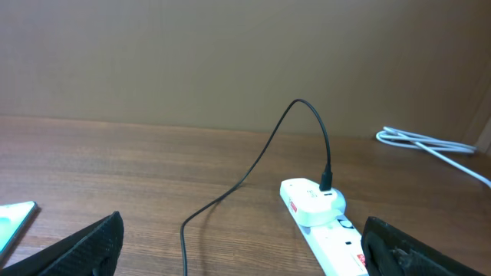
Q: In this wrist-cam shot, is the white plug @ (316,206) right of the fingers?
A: Yes.
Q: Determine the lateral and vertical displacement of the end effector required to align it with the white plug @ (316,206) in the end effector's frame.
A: 9.2 cm to the right, 14.2 cm down.
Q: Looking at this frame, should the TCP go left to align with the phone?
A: Yes.
